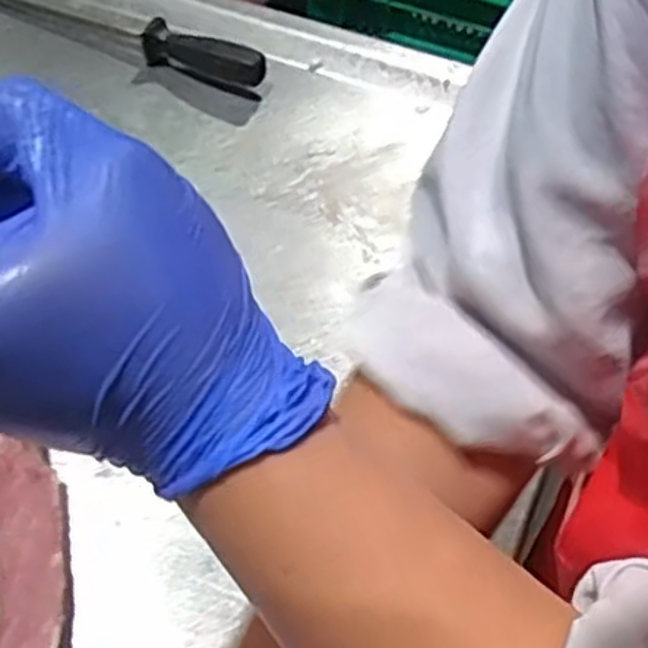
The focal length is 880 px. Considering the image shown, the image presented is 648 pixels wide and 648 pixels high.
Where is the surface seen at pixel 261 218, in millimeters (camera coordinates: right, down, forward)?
(-52, -86, 740)

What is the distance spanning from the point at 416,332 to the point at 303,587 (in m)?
0.171

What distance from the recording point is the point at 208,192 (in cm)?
76.1

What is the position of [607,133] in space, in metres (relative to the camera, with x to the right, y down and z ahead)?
(0.094, -0.062, 0.295)

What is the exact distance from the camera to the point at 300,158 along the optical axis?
0.799 meters

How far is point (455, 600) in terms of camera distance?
20.0 cm

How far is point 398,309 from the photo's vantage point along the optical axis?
0.367 meters

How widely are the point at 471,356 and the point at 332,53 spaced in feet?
1.951

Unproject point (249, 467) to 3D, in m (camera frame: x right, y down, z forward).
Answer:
(-0.017, 0.034, 0.203)

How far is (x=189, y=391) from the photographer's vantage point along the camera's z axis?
20.3 centimetres

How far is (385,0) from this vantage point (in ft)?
4.076

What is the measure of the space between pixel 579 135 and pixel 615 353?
0.086 metres

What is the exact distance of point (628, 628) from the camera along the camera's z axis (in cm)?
20.1

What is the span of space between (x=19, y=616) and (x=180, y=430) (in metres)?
0.309

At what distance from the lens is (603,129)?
0.295 meters

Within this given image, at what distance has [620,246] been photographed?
313mm
